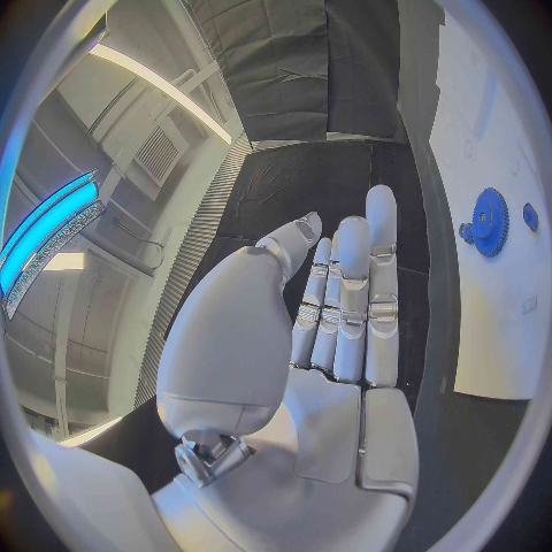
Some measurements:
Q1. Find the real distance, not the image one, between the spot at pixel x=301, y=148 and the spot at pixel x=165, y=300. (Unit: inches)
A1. about 62.7 inches

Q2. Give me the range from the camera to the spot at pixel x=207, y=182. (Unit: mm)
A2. about 1571 millimeters

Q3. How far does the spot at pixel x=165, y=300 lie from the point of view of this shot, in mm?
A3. about 1208 millimeters

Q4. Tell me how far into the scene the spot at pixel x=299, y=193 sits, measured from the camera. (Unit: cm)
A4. about 96.0 centimeters

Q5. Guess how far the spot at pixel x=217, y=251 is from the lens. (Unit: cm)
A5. about 108.9 centimeters

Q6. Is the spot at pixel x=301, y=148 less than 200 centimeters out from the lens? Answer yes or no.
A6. yes

